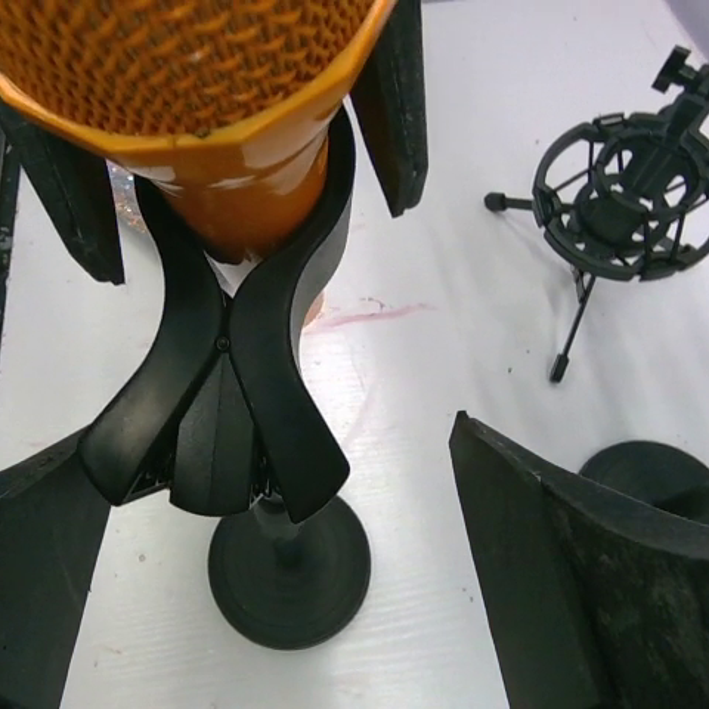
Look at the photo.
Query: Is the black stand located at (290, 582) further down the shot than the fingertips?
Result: yes
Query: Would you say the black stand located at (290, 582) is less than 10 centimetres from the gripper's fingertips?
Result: no
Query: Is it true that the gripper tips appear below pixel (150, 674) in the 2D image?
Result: no
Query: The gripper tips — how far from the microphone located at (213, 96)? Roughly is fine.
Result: 4 inches
